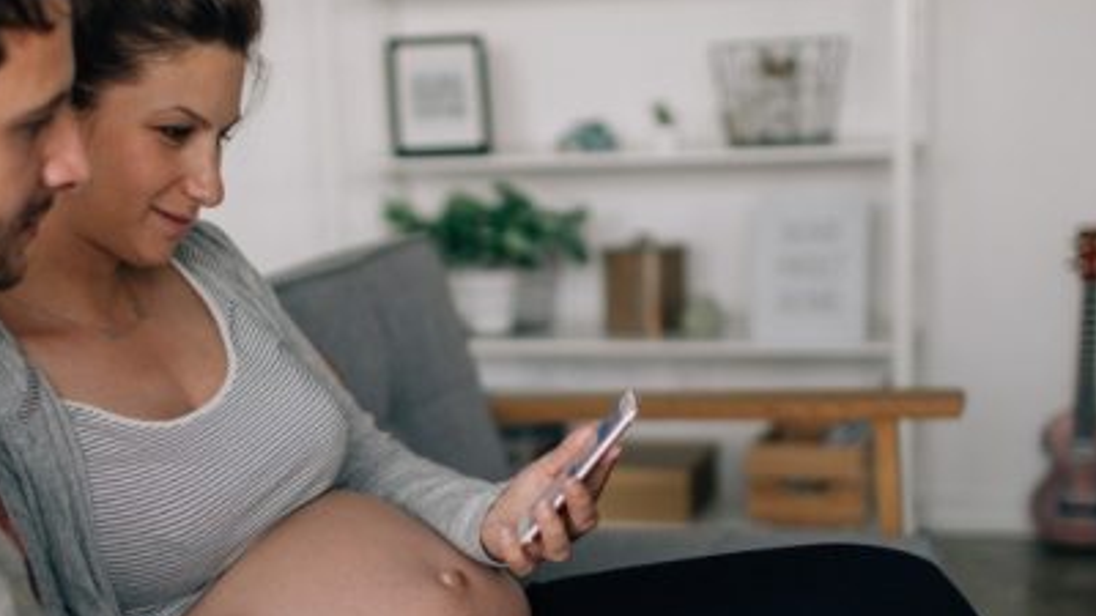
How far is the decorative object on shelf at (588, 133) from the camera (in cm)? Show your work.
Edges: (556, 144), (619, 143)
Real size: about 13.7 cm
Apparent size = sqrt((619 - 556)^2 + (144 - 143)^2) = 63 px
Focal length: about 1610 px
Distance = focal length * real size / apparent size = 1610 * 13.7 / 63 = 350.1 cm
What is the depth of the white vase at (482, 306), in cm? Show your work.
Edges: (447, 283), (518, 283)
Real size: about 15.4 cm
Apparent size = 518 - 447 = 71 px
Distance = focal length * real size / apparent size = 1610 * 15.4 / 71 = 349.2 cm
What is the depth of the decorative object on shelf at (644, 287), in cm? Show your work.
Edges: (644, 237), (644, 338)
Real size: about 22.1 cm
Apparent size = 338 - 237 = 101 px
Distance = focal length * real size / apparent size = 1610 * 22.1 / 101 = 352.3 cm
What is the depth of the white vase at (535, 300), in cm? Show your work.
Edges: (539, 265), (534, 336)
Real size: about 16.0 cm
Apparent size = sqrt((539 - 534)^2 + (336 - 265)^2) = 71 px
Distance = focal length * real size / apparent size = 1610 * 16.0 / 71 = 362.8 cm
